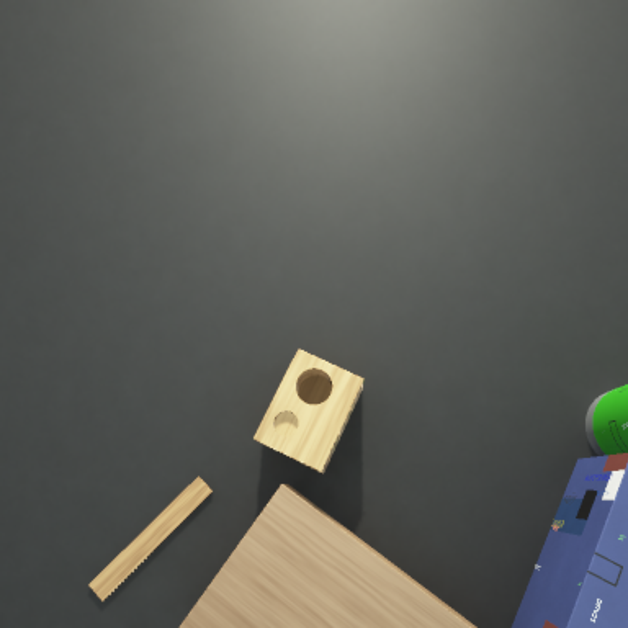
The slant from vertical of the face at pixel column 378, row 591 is 90°.
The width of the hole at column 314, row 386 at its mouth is 1.1 inches.
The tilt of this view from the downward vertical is 17°.
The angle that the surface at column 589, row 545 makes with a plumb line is 1°.
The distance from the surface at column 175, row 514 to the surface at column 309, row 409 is 5.4 inches.
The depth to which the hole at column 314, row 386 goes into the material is 1.1 inches.
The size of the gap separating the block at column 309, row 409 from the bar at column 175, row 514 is 2.1 inches.
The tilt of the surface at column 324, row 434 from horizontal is 0°.
